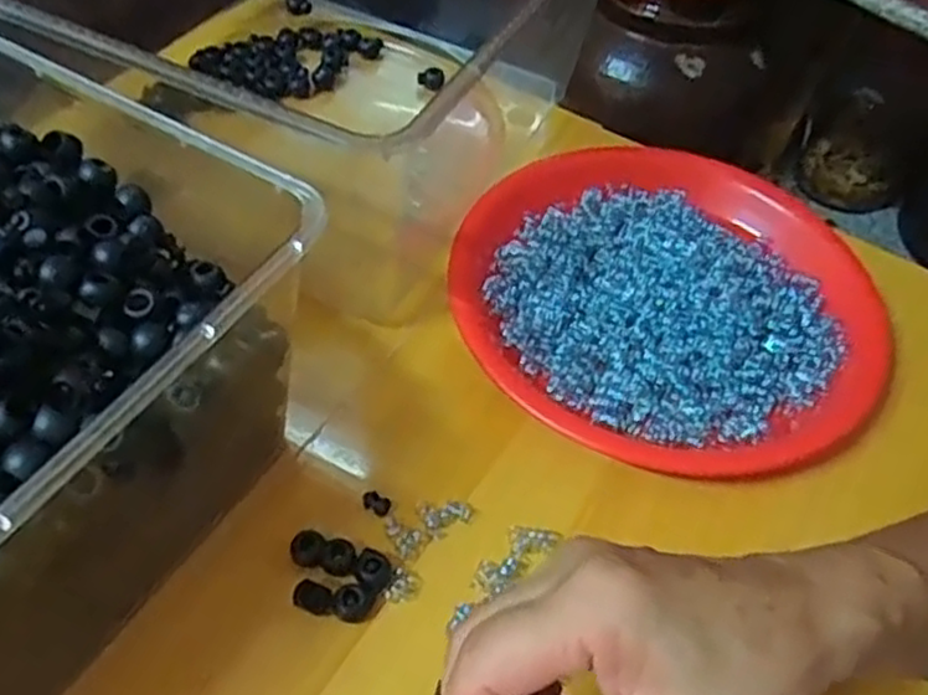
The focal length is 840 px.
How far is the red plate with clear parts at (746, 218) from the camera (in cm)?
45.6
